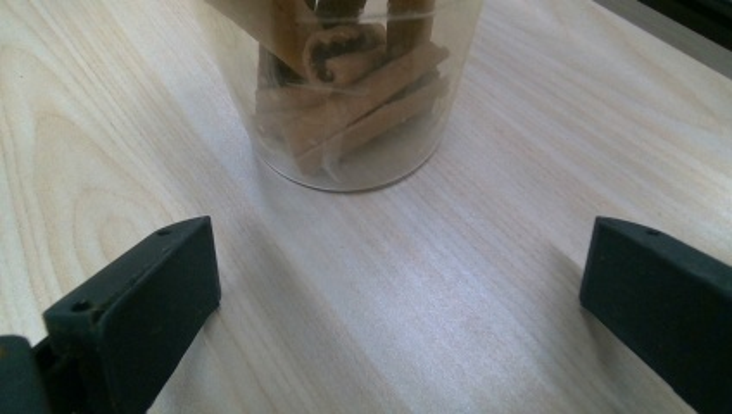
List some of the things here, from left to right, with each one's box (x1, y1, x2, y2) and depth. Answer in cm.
1. clear plastic container: [200, 0, 482, 191], 8.4 cm
2. brown cinnamon stick: [281, 43, 449, 157], 9.4 cm
3. brown cinnamon stick: [297, 79, 447, 174], 9.3 cm
4. brown cinnamon stick: [304, 24, 387, 85], 7.5 cm

